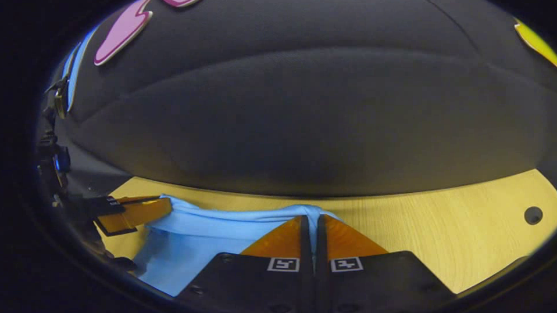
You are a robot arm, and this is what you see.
Prompt: what is distance of the point at x=278, y=46 to the camera
Reply in plain English.
Response: Seen from the camera, the point at x=278, y=46 lies at a depth of 10.9 cm.

Prompt: Estimate depth: the point at x=362, y=97. Reply in plain English.
Response: In camera coordinates, the point at x=362, y=97 has a depth of 12.7 cm.

Prompt: How far from the camera would you say the point at x=285, y=127 is? Reply in plain English.
Response: Relative to the camera, the point at x=285, y=127 sits at a depth of 17.3 cm.

Prompt: How far off is the point at x=263, y=48 from whoever took this picture? Reply in plain English.
Response: Looking through the camera, the point at x=263, y=48 is about 11.1 cm away.

Prompt: Give me the range from the camera to the point at x=210, y=92. Reply in plain English.
Response: In this image, the depth of the point at x=210, y=92 is roughly 15.3 cm.

Prompt: From this vantage point, how far off is the point at x=310, y=151? Reply in plain English.
Response: The depth of the point at x=310, y=151 is 19.4 cm.

Prompt: distance camera the point at x=234, y=32
Reply in plain English.
Response: The camera sees the point at x=234, y=32 at a depth of 10.0 cm.

